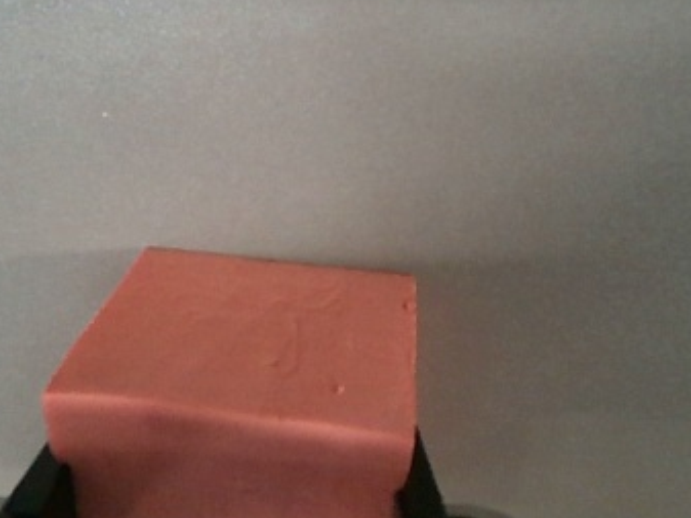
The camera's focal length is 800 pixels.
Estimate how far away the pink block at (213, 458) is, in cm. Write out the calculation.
Physical span ≈ 6.0 cm
Edge pixels: (62, 458), (409, 458)
Apparent span = 409 - 62 = 347 px
Distance from the camera = focal length * physical span / apparent span = 800 * 6.0 / 347 = 13.8 cm
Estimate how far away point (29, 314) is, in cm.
19.5
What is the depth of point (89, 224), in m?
0.185
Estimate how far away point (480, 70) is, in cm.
16.2
